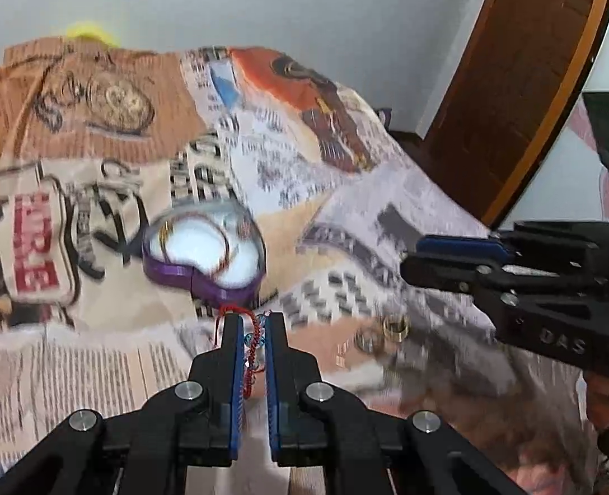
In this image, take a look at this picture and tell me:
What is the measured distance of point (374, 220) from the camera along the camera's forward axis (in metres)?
0.348

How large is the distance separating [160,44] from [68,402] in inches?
54.02

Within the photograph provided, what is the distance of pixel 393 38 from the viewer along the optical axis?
158.3cm

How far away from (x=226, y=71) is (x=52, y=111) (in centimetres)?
41.8

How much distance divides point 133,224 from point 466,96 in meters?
2.144

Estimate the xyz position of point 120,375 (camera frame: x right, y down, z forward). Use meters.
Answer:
(-0.116, 0.084, 0.188)

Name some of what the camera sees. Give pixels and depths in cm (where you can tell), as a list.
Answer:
- wooden door [535,45]
- red thread bracelet [250,353]
- purple heart-shaped jewelry box [204,255]: 26.3 cm

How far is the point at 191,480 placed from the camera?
155 millimetres

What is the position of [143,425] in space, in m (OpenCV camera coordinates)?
(-0.034, 0.040, 0.062)

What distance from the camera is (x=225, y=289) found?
0.246m

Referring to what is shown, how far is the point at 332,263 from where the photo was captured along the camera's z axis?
0.900ft

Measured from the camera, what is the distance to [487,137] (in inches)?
69.10

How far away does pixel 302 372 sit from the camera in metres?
0.092

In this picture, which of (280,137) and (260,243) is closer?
(260,243)

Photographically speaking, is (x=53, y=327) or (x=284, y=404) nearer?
(x=284, y=404)

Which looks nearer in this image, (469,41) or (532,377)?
(532,377)

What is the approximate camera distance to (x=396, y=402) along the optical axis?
188 mm

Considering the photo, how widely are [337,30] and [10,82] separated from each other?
4.867ft
